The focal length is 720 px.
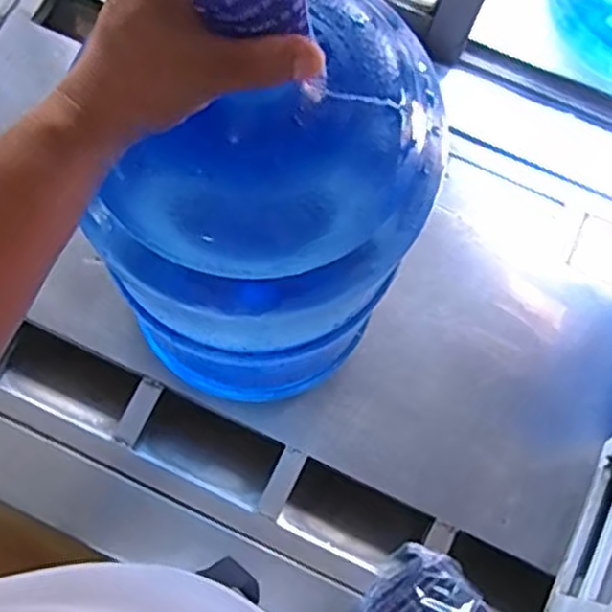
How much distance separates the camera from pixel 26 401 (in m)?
0.773

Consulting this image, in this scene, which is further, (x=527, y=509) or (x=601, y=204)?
(x=601, y=204)

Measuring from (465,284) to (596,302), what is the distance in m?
0.151

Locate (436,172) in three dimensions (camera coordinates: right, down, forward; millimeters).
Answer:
(83, -84, 471)

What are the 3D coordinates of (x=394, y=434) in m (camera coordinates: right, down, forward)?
(0.096, 0.140, 0.780)

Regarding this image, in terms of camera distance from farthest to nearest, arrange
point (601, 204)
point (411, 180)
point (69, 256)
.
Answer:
1. point (601, 204)
2. point (69, 256)
3. point (411, 180)

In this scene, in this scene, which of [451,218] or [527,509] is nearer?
[527,509]

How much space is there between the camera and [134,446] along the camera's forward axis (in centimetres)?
75.7

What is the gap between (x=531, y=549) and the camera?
76.5 cm

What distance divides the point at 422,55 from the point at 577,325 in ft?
1.472

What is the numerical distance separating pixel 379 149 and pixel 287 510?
471mm

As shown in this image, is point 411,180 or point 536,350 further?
point 536,350

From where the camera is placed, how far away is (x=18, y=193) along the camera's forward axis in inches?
13.40

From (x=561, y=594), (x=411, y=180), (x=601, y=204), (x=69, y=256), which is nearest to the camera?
(x=411, y=180)

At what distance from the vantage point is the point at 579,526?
0.763 m

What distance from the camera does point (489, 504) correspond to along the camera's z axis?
2.527 ft

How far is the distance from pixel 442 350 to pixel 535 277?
0.490 feet

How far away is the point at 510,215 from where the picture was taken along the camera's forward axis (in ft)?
2.880

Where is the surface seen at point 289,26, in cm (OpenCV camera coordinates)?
(-0.8, -13.0, 34.8)

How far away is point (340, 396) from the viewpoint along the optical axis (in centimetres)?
78.8

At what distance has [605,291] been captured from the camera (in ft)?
2.818

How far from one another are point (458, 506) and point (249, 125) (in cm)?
50.2

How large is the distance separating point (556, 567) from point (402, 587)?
181 mm
